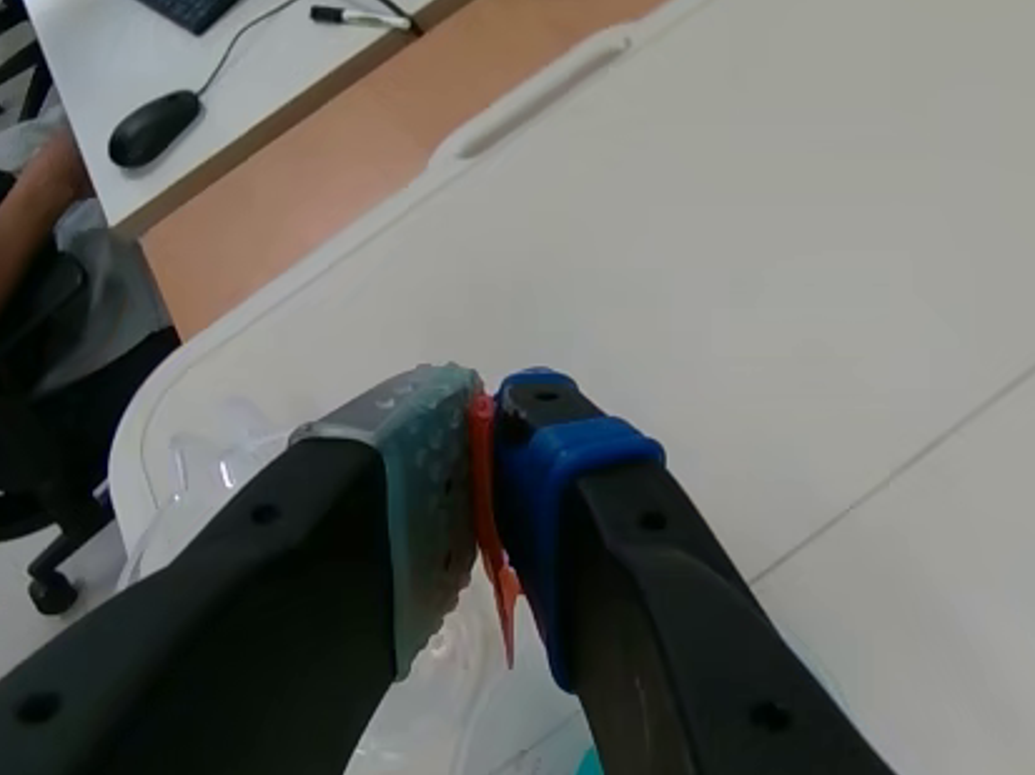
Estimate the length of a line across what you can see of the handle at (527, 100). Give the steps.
Real span ≈ 12.3 cm
Endpoints: (431, 167), (629, 31)
Apparent span = √((629 − 431)² + (167 − 31)²) = 240 px
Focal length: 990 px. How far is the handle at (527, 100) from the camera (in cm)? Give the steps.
Distance = focal length × real span ÷ apparent span = 990 × 12.3 ÷ 240 = 50.7 cm
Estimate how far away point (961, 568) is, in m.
0.30
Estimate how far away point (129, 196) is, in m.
0.94
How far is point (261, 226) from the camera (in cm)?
86.8
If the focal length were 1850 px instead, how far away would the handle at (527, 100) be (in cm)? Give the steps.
Distance = focal length × real span ÷ apparent span = 1850 × 12.3 ÷ 240 = 94.8 cm
